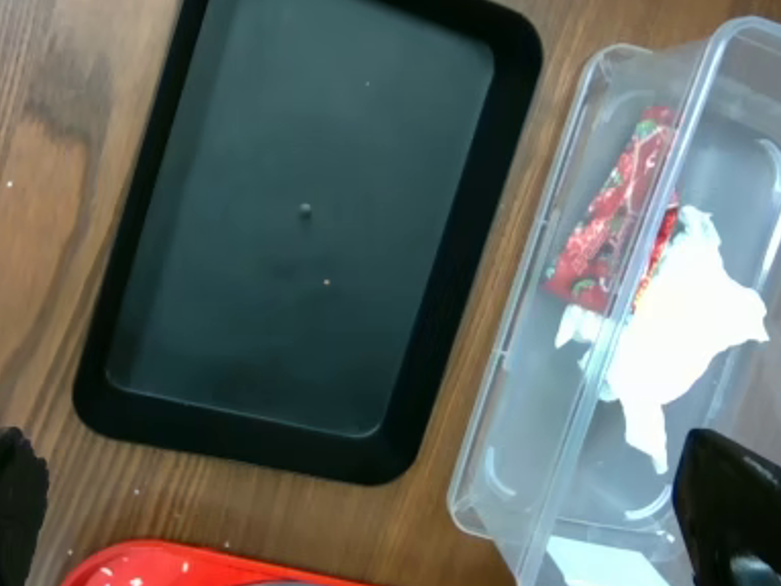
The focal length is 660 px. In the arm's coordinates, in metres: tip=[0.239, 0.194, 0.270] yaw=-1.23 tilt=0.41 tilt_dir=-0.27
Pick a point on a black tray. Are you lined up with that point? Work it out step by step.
Black tray: at (347, 82)
Spot straight below the gripper: (235, 228)
Gap right in the picture ≈ 0.063 m
Gap up in the picture ≈ 0.082 m
Picture right, in the arm's axes = (cos(yaw), sin(yaw)) = (cos(-1.23), sin(-1.23)) = (0.334, -0.942)
Picture up, in the arm's axes = (-sin(yaw), cos(yaw)) = (0.942, 0.334)
Move = gap right · picture right + gap up · picture up = 0.063 · (0.334, -0.942) + 0.082 · (0.942, 0.334) = (0.098, -0.032) m
New position = tip + move = (0.239, 0.194) + (0.098, -0.032) = (0.337, 0.162) m
Distance to move = √(0.098² + (-0.032)²) = 0.103 m
Lined up (within 0.02 m)? 0.103 ≥ 0.02, so no
